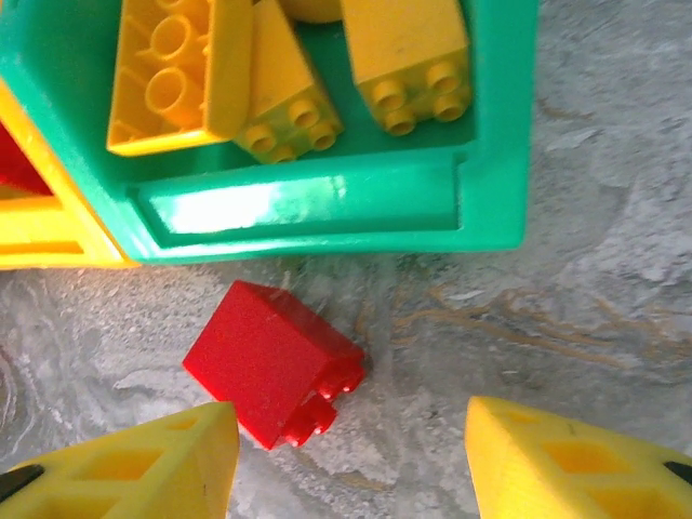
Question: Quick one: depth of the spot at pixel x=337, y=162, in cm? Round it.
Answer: That's 10 centimetres.

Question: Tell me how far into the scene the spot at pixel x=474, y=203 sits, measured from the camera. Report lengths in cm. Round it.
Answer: It's about 10 centimetres away.

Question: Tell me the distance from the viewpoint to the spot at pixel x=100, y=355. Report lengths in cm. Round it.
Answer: 18 centimetres.

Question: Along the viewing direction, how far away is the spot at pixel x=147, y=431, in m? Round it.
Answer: That's 0.08 metres.

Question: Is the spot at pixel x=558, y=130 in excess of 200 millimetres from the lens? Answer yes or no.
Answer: No

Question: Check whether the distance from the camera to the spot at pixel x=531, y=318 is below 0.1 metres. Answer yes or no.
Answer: No

